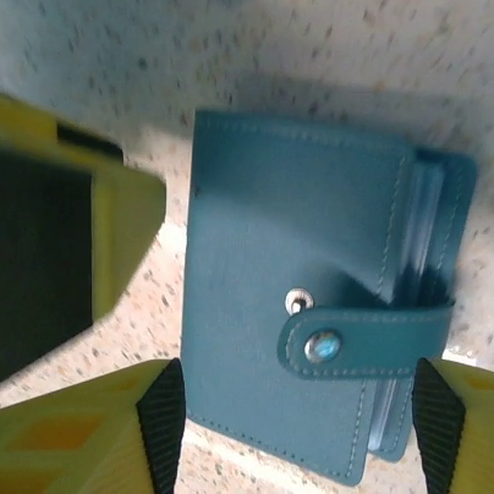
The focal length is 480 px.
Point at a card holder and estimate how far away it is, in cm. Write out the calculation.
Location: (290, 262)
Edge pixels: (185, 282), (450, 320)
Size in pixels = sqrt((450 - 185)**2 + (320 - 282)**2) = 268 px
Real size ~ 8.4 cm
Distance from the camera = focal length * real size / size in pixels = 480 * 8.4 / 268 = 15.0 cm
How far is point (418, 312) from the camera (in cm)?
13.2
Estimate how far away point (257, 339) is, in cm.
15.0
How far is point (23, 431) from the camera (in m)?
0.067
